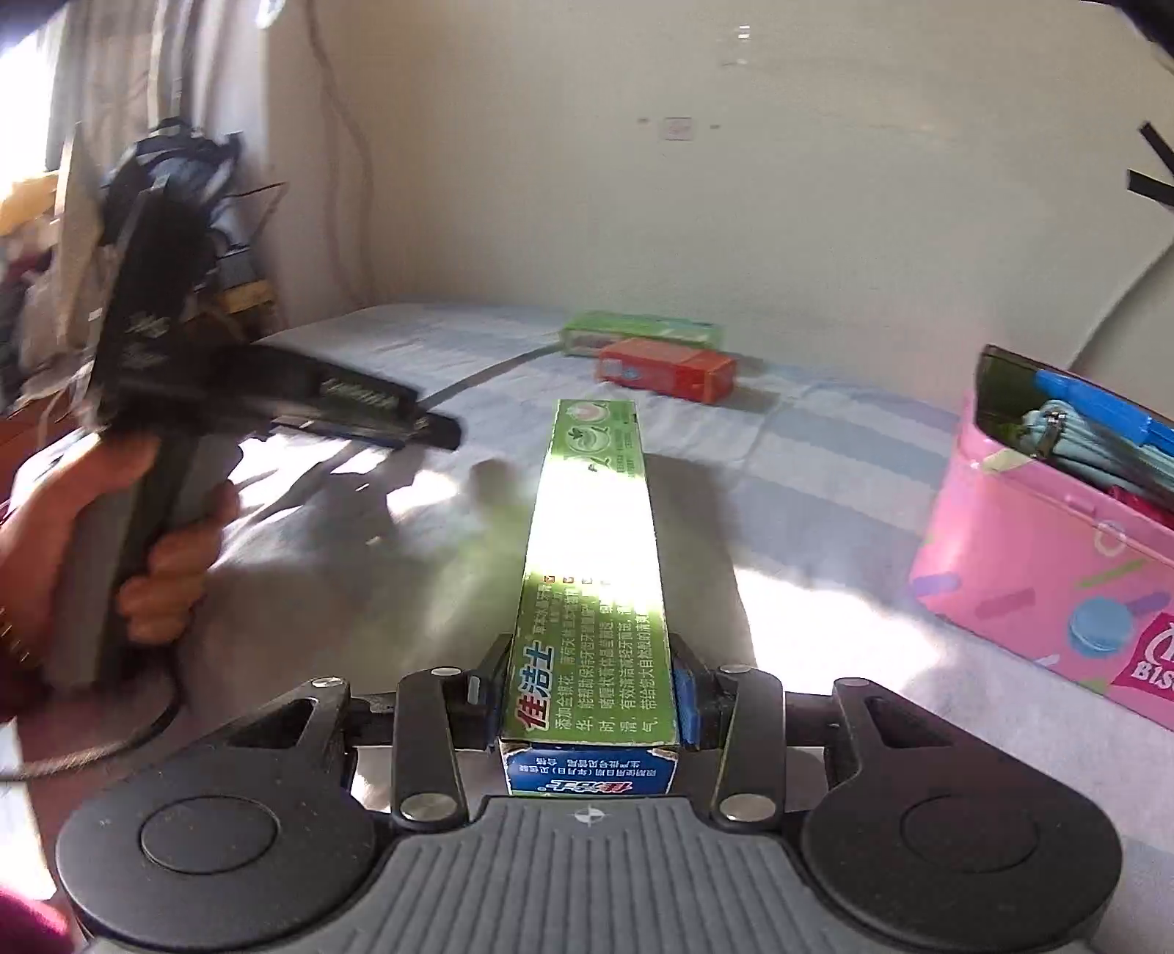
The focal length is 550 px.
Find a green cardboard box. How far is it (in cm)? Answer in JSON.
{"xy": [588, 710], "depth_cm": 10.4}
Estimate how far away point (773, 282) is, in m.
0.44
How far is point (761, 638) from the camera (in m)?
0.17
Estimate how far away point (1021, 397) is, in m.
0.33
